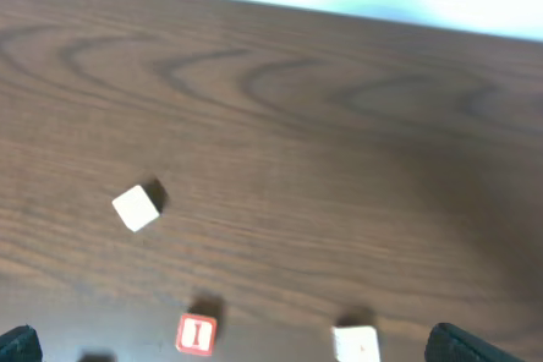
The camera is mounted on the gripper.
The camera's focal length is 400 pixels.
Splitting the picture with one vertical line so the red-edged block located at (197, 330) and the cube located at (357, 351) land on different sides, which side gets the red-edged block located at (197, 330): left or right? Answer: left
Which of the two gets the smaller horizontal pixel coordinate, the red-edged block located at (197, 330) or the cube located at (357, 351)? Answer: the red-edged block
